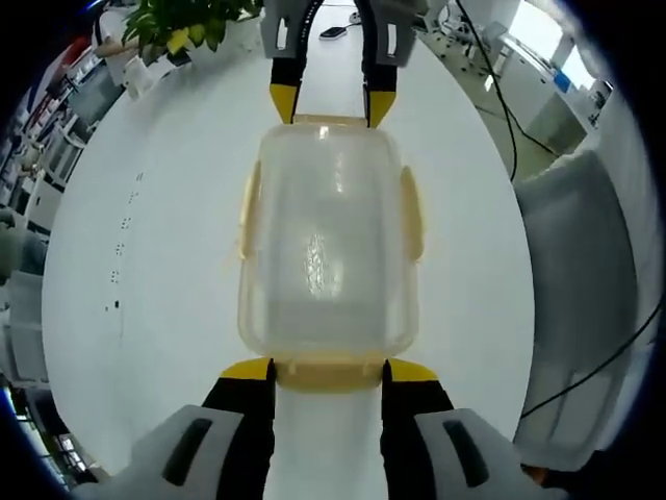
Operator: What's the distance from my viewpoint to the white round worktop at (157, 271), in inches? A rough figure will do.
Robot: 8 in
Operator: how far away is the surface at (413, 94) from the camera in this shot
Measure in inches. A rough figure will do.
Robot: 11 in
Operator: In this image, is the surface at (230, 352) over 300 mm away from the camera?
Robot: No
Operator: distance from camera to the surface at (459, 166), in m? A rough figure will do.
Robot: 0.25 m
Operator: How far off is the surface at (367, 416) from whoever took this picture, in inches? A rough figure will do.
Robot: 7 in
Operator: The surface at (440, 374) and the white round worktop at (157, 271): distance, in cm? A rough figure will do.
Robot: 35 cm
